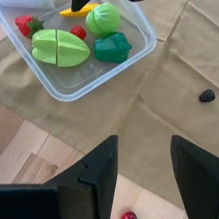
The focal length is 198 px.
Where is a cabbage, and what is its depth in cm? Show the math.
Position in the image: (103, 17)
Edges: (87, 26), (119, 12)
Size in the image = √((119 − 87)² + (26 − 12)²) = 35 px
Actual size ≈ 5.3 cm
Distance = focal length × actual size ÷ size in the image = 198 × 5.3 ÷ 35 = 30.0 cm
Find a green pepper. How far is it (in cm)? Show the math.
Position in the image: (111, 47)
Edges: (93, 47), (131, 47)
Size in the image = 131 − 93 = 38 px
Actual size ≈ 5.8 cm
Distance = focal length × actual size ÷ size in the image = 198 × 5.8 ÷ 38 = 30.2 cm
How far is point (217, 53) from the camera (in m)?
0.390
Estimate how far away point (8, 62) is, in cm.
28.4
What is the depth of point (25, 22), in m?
0.267
